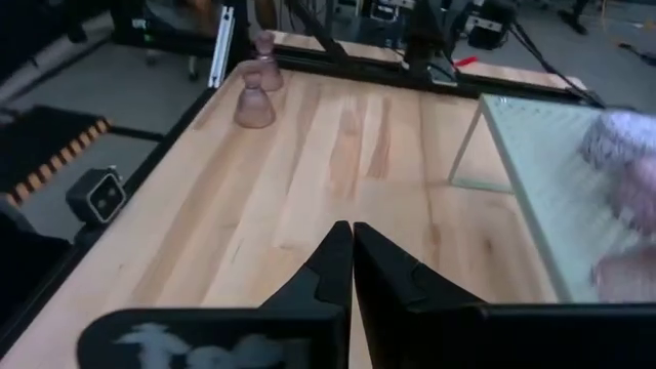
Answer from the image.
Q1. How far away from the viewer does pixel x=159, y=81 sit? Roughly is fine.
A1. 221 cm

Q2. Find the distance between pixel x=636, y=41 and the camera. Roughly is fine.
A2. 329 cm

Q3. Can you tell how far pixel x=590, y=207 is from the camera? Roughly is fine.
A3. 27 cm

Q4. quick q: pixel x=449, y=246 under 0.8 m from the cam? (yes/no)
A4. yes

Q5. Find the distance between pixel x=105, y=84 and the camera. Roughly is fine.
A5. 212 cm

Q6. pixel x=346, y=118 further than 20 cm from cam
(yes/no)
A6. yes

